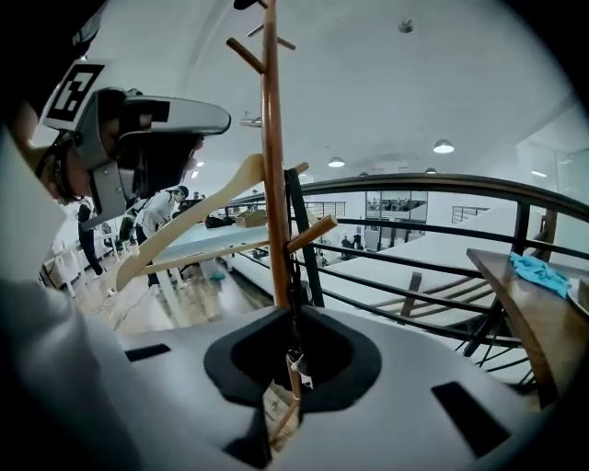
Please tell me whether the spot at pixel (357, 184) or the spot at pixel (283, 254) is farther from the camera. Answer: The spot at pixel (357, 184)
Who's farther from the camera here, the spot at pixel (273, 218) or the spot at pixel (325, 186)? Answer: The spot at pixel (325, 186)
How far is the spot at pixel (310, 137) from where the picture was taken (centimeters)? Answer: Approximately 380.8 centimetres
